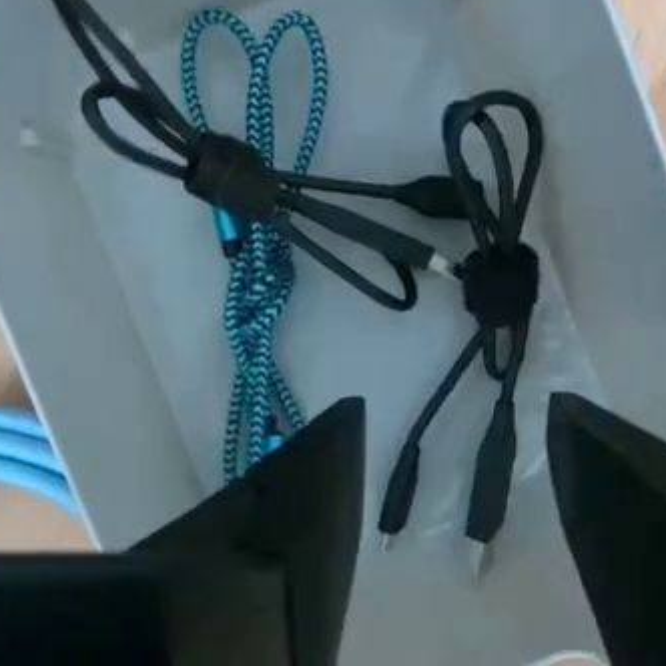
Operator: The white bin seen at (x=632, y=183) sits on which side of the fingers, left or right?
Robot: right
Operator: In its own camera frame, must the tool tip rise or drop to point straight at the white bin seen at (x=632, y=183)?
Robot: up
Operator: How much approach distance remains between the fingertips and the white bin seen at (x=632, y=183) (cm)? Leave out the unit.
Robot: 3.1
